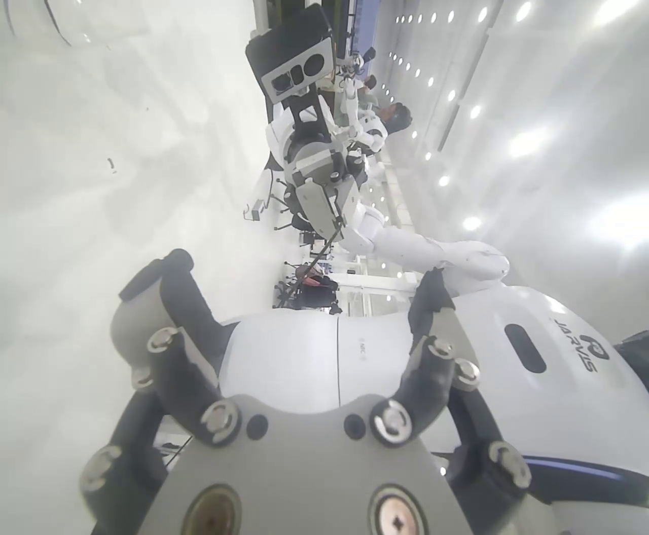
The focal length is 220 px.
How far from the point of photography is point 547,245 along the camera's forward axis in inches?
134.70

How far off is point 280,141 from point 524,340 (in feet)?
1.47

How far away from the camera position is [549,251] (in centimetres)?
340.3

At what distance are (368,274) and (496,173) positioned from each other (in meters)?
2.96

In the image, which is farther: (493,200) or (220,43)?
(493,200)

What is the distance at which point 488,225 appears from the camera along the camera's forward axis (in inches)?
166.80

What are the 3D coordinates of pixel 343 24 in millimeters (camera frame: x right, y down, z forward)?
(324, -2498, 2342)

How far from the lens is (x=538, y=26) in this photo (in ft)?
11.26

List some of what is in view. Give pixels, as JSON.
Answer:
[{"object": "zip tie", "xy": [323, 251]}]

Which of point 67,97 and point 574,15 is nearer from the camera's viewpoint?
point 67,97

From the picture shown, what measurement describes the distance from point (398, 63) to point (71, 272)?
769.2 cm

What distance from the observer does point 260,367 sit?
0.37 meters

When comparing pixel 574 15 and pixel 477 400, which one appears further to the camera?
pixel 574 15

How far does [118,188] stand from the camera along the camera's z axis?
0.20 metres

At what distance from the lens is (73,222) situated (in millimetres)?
169

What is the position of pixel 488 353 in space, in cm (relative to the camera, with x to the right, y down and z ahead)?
(25.9, 12.9, 33.3)

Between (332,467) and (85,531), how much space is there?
0.31 metres

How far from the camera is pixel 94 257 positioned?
0.18 metres
